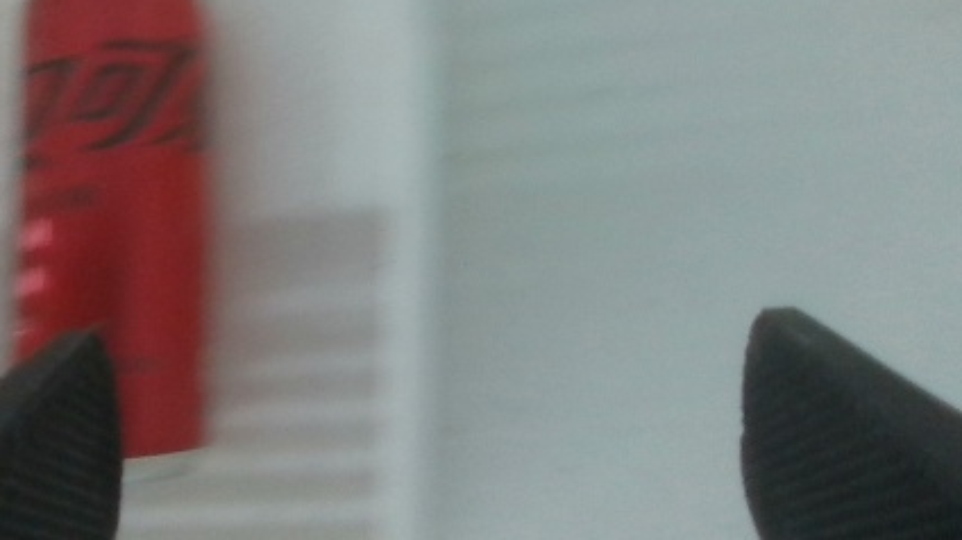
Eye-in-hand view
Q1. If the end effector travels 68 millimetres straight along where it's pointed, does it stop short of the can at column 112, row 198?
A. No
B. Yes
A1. B

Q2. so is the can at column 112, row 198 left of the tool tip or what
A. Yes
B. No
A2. A

